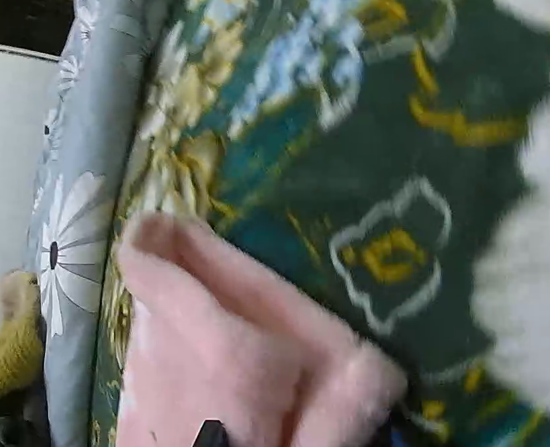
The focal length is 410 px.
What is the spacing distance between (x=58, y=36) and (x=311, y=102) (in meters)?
2.659

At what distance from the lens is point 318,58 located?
184mm

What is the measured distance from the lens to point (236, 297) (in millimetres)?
152

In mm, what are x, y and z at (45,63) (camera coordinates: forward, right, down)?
(1362, -909, -702)

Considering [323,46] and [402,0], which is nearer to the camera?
[402,0]

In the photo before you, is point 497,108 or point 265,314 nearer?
point 497,108

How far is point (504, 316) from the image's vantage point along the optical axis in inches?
3.57

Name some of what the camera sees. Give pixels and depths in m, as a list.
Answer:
- grey floral duvet (75,202): 0.399 m
- teal floral blanket (373,136): 0.144 m

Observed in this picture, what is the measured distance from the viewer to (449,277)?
0.107 m

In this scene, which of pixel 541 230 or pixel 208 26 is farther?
pixel 208 26

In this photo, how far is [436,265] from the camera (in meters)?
0.112

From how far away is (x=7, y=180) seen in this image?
135.8cm

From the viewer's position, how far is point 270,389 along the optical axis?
115 millimetres

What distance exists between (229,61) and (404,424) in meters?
0.251

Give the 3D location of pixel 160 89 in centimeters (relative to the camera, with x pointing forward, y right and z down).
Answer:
(39.3, -11.7, -14.3)

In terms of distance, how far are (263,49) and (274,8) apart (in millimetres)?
35

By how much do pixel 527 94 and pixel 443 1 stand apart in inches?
2.22

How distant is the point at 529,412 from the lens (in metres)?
0.078
